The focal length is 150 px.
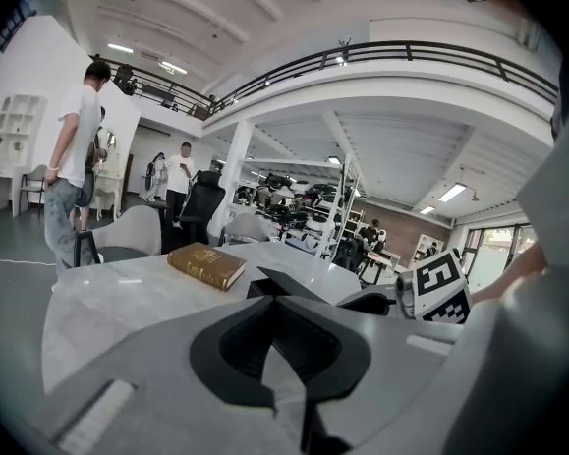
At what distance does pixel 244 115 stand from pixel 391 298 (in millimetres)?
3302

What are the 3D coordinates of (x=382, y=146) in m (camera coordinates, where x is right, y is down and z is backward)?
(1.973, -1.577, -2.456)

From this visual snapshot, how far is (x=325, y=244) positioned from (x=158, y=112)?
5.105 meters

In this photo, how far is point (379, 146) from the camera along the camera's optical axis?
98.21 inches

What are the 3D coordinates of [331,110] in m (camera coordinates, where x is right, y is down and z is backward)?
(0.658, -1.564, -1.647)

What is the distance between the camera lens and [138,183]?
337.5 cm

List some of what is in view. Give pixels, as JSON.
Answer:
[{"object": "box", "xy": [279, 284]}]

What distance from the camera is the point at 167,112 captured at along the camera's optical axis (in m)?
2.727

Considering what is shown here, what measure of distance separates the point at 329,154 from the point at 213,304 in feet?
13.929

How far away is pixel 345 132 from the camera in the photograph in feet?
7.998

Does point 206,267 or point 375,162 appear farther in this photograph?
point 375,162

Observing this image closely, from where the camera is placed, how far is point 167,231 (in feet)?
4.161

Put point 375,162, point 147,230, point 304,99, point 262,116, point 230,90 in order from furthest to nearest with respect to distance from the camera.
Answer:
point 230,90, point 375,162, point 262,116, point 304,99, point 147,230

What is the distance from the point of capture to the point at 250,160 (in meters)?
2.349

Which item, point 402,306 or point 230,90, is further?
point 230,90

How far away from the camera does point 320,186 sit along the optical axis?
173.8cm

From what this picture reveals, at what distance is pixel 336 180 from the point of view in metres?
2.159

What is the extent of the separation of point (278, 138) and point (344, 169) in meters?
2.840
